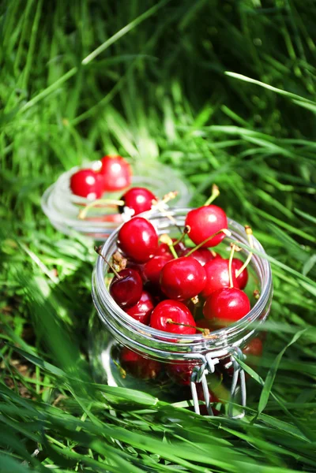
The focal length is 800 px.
| gripper opening for the ripe red cherry located at (138, 240) | 0.023 m |
| the glass jar rim width, estimated | 0.096 m |
| width across the dark red cherry located at (226, 306) | 0.026 m |
